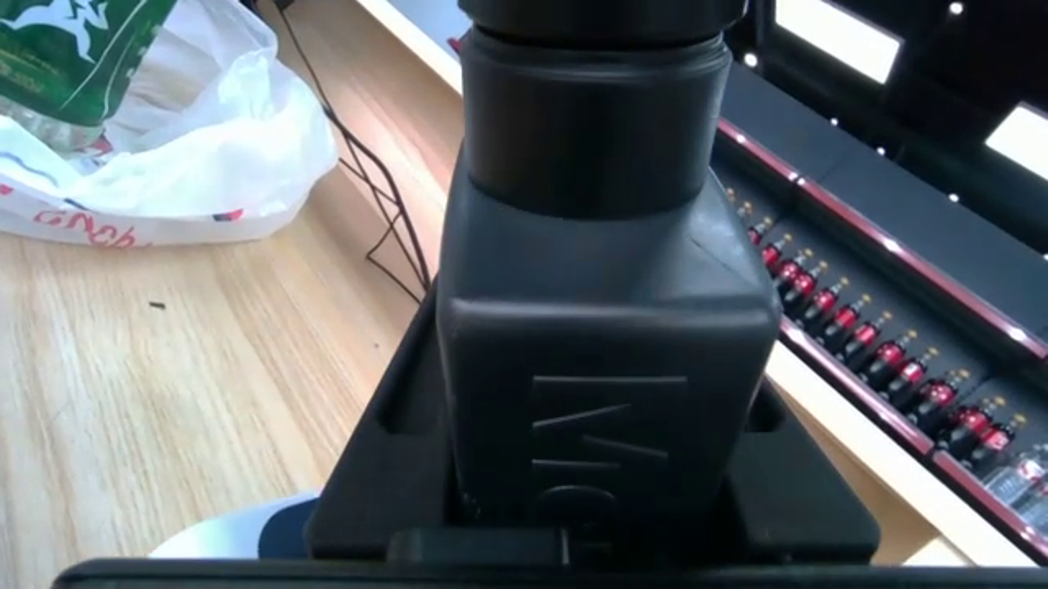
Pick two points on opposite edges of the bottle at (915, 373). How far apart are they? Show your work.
Real size: about 22.4 cm
Opposite edges: (889, 402), (937, 350)
Apparent size = sqrt((937 - 889)^2 + (402 - 350)^2) = 71 px
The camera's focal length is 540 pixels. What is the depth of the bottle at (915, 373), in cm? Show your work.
Distance = focal length * real size / apparent size = 540 * 22.4 / 71 = 170.4 cm
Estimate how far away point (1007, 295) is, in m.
1.676
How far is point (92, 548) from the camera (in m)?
0.146
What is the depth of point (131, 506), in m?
0.160
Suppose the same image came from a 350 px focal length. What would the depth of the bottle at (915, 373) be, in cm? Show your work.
Distance = focal length * real size / apparent size = 350 * 22.4 / 71 = 110.4 cm
